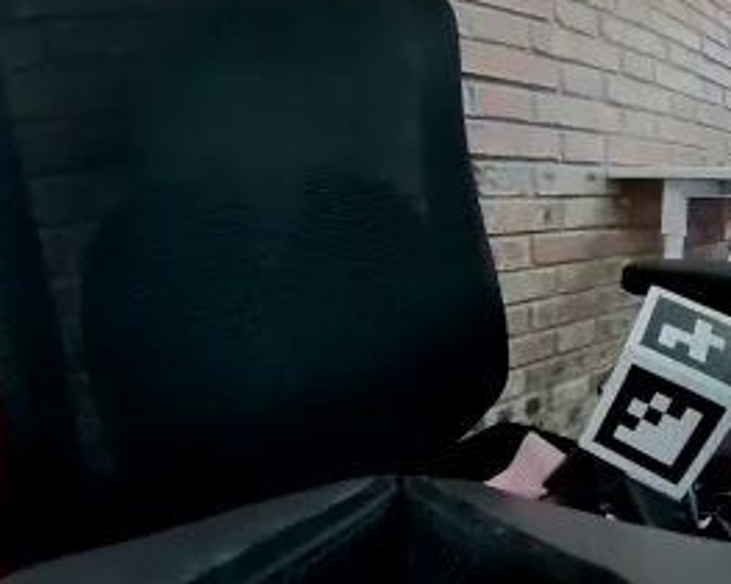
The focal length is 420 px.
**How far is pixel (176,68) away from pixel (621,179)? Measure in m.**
0.813 metres

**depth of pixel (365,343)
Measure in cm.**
38.6 centimetres

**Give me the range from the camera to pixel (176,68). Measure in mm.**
325 millimetres

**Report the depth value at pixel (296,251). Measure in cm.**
36.1 centimetres

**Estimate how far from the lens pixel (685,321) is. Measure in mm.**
196 millimetres

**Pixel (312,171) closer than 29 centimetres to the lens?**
nope

